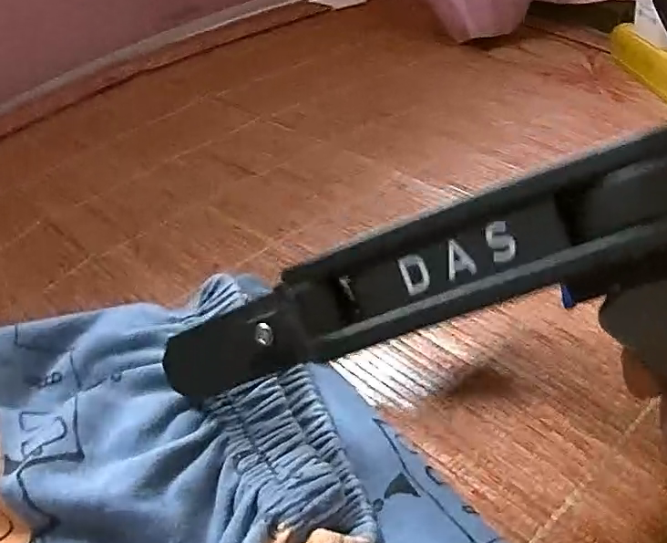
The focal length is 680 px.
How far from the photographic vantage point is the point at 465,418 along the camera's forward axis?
0.745 ft

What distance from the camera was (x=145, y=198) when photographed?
36.7cm

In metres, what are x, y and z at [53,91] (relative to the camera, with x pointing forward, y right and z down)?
(0.524, -0.229, -0.161)

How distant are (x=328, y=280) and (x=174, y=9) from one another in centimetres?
58.3

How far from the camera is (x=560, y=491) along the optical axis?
20.1 centimetres

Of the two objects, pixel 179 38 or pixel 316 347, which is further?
pixel 179 38

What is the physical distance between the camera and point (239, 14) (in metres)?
0.64

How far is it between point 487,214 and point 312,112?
347mm

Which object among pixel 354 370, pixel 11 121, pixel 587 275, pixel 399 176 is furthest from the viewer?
pixel 11 121

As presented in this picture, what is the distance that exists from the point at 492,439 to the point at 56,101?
0.45 meters

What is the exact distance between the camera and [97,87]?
20.32 inches

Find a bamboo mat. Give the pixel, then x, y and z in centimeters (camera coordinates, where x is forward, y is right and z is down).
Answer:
(172,167), at (39.5, -9.4, -6.4)

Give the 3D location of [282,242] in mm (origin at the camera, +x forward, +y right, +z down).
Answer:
(321, -24, -14)

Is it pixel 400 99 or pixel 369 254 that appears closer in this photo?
pixel 369 254

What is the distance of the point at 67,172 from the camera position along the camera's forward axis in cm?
40.8

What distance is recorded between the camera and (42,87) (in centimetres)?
54.9

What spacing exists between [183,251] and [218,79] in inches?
9.18

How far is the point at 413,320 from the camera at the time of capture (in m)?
0.12
